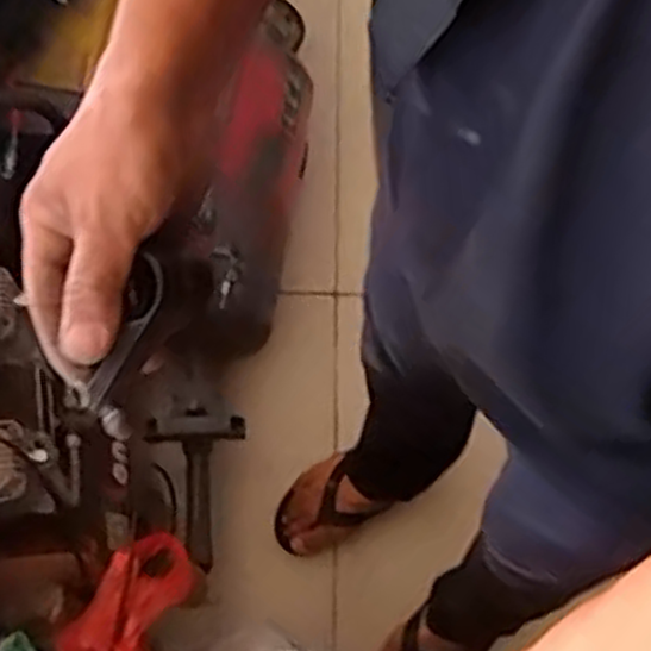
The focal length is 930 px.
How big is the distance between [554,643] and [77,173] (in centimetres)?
28.6

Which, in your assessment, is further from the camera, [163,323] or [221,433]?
[221,433]

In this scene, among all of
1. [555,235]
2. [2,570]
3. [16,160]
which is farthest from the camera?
[16,160]

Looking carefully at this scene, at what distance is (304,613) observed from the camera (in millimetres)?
1350

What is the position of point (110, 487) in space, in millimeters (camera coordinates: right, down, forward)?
(-276, 207, 1157)

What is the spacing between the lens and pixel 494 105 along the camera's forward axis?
1.121 ft

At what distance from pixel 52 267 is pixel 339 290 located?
3.363 ft

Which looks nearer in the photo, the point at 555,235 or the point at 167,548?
the point at 555,235

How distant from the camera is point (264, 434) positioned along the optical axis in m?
1.41

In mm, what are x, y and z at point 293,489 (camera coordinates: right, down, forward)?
(-47, 240, 1341)

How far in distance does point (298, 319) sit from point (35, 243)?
0.99 metres

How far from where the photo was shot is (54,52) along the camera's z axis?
1.22 metres

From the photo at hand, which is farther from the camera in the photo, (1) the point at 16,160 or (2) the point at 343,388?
(2) the point at 343,388

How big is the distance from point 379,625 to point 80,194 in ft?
3.38

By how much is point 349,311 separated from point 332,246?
103 mm

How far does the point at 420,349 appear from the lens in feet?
2.66

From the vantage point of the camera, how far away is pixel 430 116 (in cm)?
38.1

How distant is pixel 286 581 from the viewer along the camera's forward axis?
53.66 inches

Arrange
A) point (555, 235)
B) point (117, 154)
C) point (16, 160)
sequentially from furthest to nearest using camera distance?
1. point (16, 160)
2. point (117, 154)
3. point (555, 235)

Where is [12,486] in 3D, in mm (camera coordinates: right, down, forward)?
(-308, 157, 880)

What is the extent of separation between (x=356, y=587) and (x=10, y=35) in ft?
2.85

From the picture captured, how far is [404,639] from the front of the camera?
4.119ft

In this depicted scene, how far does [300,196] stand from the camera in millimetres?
1454
